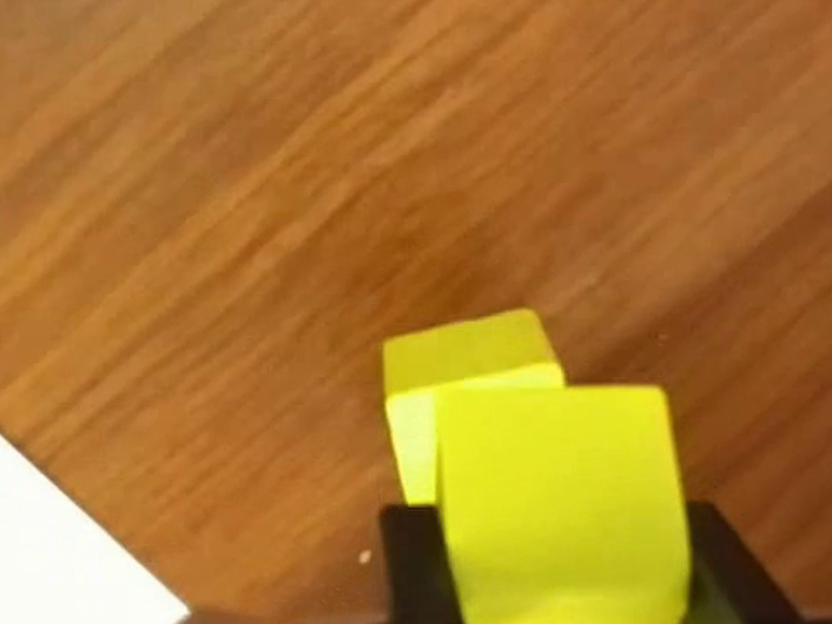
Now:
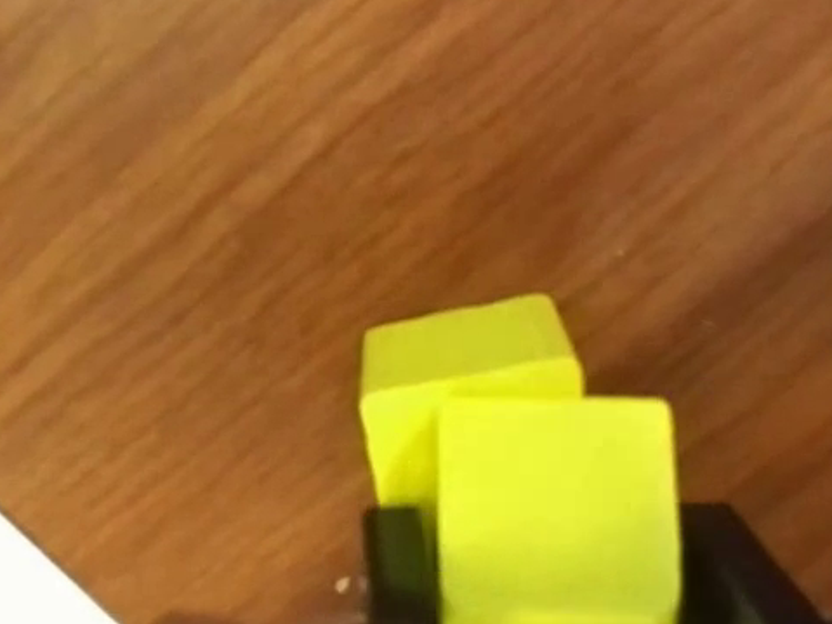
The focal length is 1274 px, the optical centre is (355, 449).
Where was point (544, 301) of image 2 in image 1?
[531, 315]
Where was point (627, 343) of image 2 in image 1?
[598, 355]
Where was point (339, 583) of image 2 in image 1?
[362, 555]
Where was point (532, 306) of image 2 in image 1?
[521, 319]
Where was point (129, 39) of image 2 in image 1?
[190, 115]
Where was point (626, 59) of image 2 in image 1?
[593, 128]
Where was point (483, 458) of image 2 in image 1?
[486, 452]
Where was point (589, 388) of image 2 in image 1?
[568, 392]
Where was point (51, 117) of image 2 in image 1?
[125, 179]
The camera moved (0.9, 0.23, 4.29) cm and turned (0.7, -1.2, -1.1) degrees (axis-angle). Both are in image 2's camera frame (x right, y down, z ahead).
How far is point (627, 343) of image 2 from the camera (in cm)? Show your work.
Same point in image 1: (598, 355)
Lens distortion: small
Without the rotation = (598, 355) rotated by (-0.7, 1.2, 1.1) degrees = (627, 375)
Disparity in y = 375 − 343 = 32 px
Pixels from centre = 375 − 449 = -74 px
Depth = (focal length × move down − pixels from centre × move ahead) / disparity = (1274 × 0.23 − (-74) × 4.29) / 32 = (293.02 − (-317.46)) / 32 = 610.48 / 32 = 19.1 cm
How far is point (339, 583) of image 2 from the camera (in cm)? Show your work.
Same point in image 1: (362, 555)
Lens distortion: small
Without the rotation = (362, 555) rotated by (-0.7, 1.2, 1.1) degrees = (387, 571)
Disparity in x = 387 − 339 = 48 px
Pixels from centre = 387 − 355 = 32 px
Depth = (focal length × move right − pixels from centre × move ahead) / disparity = (1274 × 0.9 − 32 × 4.29) / 48 = (1146.6 − 137.28) / 48 = 1009.32 / 48 = 21.0 cm
